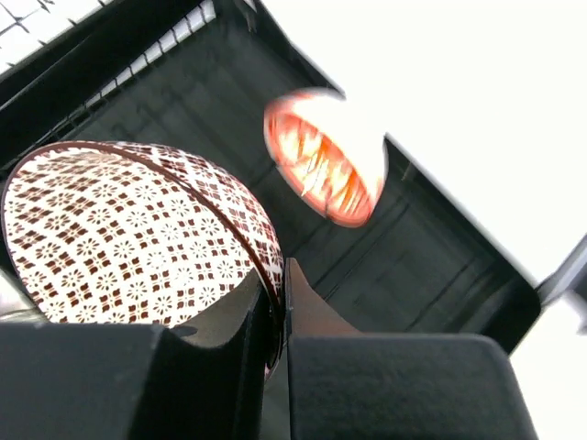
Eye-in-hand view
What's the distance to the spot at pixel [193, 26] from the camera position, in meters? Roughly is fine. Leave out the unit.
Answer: 0.35
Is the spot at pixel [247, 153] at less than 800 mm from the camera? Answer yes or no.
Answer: Yes.
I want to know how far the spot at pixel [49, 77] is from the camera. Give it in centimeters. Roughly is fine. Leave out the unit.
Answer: 26
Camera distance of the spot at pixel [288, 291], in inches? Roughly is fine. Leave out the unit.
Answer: 4
